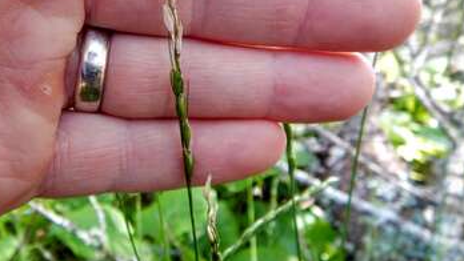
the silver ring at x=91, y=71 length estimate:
0.8 in
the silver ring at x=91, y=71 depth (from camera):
11.2 in
